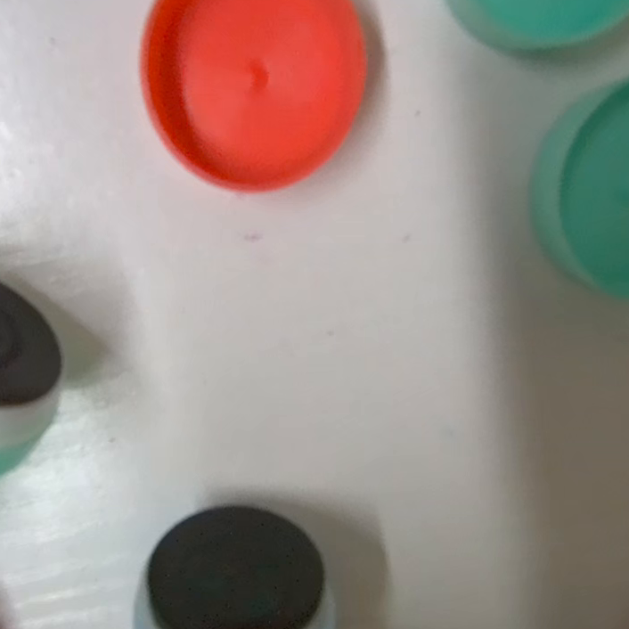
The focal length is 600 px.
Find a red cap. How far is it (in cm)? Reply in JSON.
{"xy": [254, 36], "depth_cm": 7.4}
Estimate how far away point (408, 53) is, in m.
0.076
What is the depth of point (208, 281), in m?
0.083
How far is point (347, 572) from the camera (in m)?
0.094
